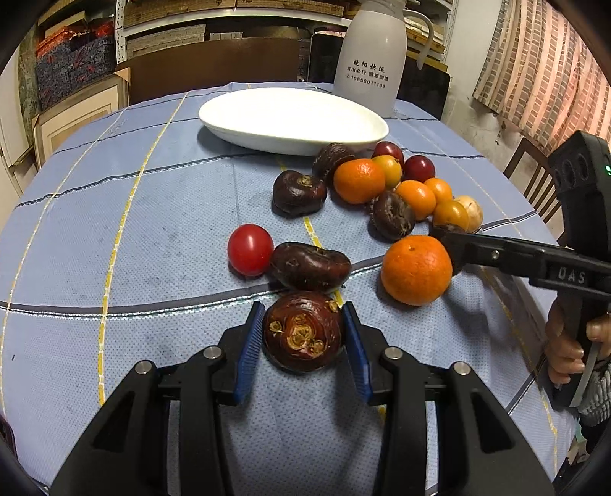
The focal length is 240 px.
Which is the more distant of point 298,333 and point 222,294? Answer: point 222,294
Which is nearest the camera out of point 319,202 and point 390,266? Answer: point 390,266
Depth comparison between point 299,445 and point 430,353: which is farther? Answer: point 430,353
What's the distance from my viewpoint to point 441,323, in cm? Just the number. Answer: 13.7
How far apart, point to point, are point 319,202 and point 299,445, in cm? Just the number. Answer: 16.5
